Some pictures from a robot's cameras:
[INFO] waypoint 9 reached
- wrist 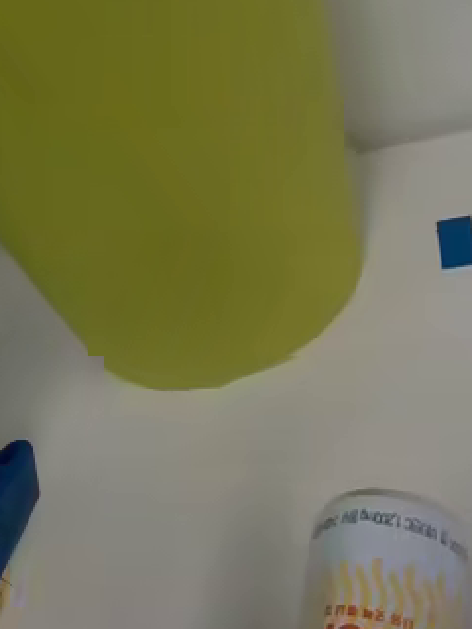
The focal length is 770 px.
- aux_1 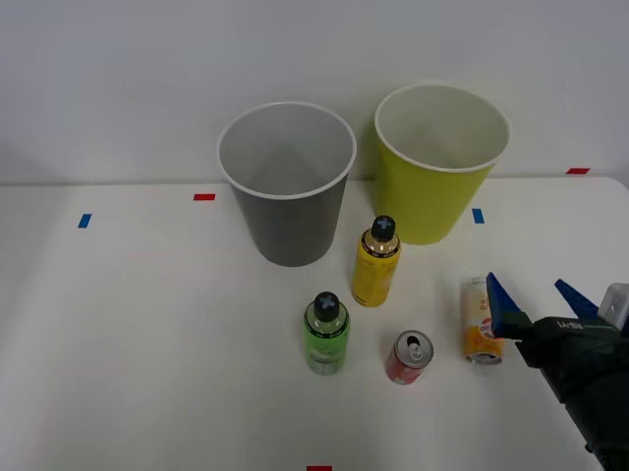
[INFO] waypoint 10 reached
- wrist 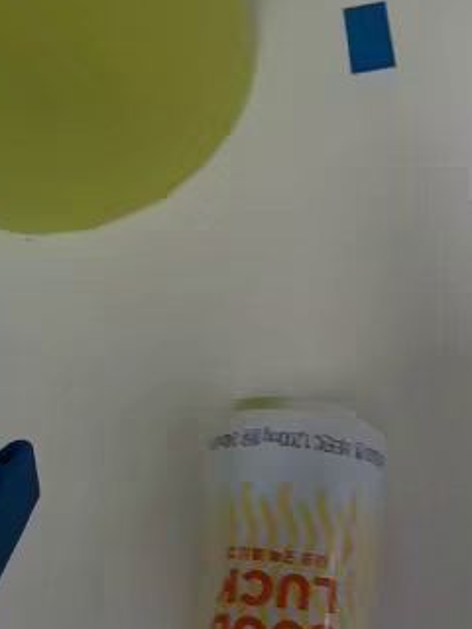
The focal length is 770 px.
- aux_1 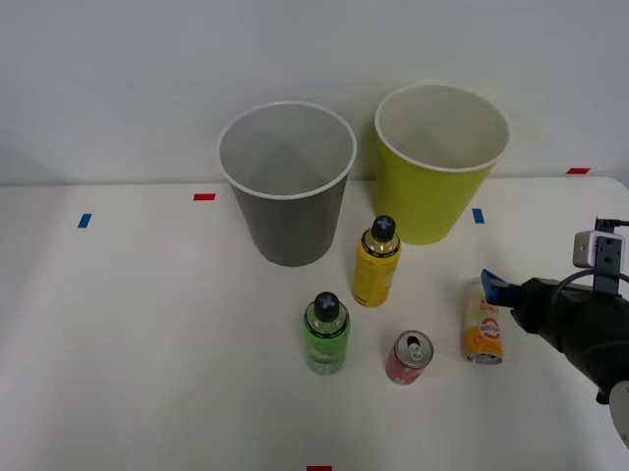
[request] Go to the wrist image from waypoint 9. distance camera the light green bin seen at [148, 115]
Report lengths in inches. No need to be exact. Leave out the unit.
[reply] 10
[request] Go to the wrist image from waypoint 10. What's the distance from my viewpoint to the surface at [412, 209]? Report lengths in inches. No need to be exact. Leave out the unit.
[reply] 11
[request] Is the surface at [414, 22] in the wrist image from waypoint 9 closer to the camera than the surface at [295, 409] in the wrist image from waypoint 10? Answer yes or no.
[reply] No
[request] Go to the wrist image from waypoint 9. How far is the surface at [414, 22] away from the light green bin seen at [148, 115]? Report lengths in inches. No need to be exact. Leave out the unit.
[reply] 9
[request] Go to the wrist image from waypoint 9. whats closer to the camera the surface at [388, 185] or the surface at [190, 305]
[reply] surface at [190, 305]
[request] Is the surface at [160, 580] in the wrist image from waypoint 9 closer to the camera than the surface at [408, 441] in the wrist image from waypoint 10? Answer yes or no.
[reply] No
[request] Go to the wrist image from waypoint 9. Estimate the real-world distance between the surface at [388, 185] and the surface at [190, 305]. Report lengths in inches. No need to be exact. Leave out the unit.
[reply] 6
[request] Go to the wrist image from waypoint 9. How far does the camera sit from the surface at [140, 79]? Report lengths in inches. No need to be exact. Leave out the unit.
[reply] 10
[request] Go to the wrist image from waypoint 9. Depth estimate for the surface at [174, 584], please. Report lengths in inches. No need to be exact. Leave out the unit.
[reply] 12
